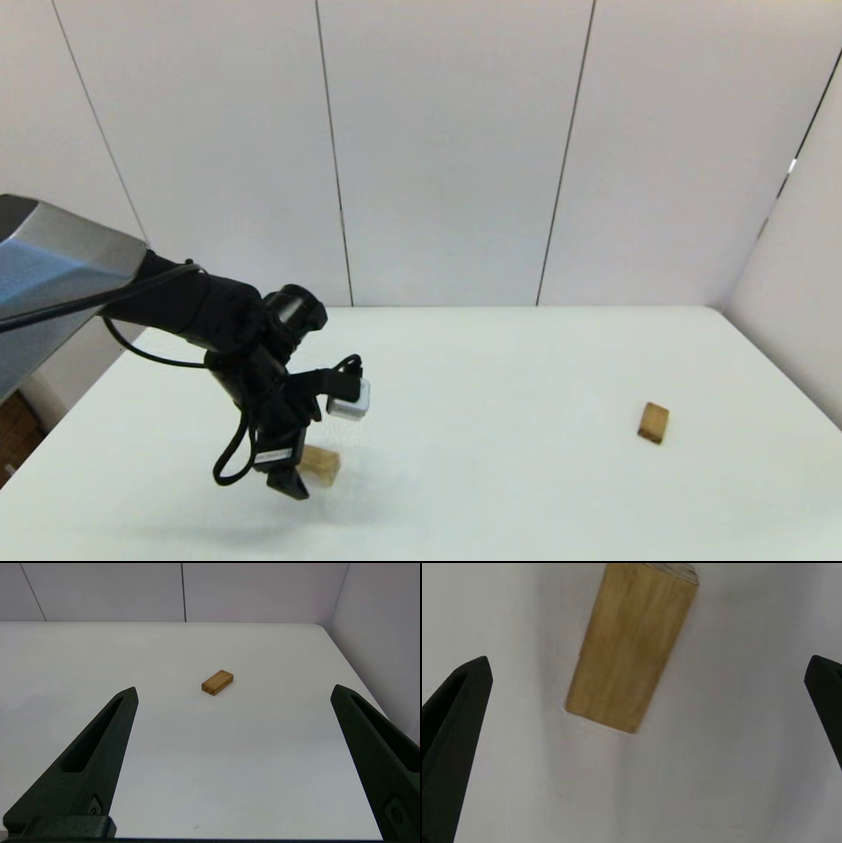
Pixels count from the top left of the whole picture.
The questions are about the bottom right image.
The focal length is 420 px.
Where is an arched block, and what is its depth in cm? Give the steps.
Position in the image: (630, 637)
Endpoints: (588, 623), (670, 653)
Apparent size = √((670 − 588)² + (653 − 623)²) = 87 px
Actual size ≈ 2.9 cm
Distance = focal length × actual size ÷ apparent size = 420 × 2.9 ÷ 87 = 14.0 cm
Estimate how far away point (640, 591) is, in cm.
13.2
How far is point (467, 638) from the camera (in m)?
0.18
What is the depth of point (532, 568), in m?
0.16
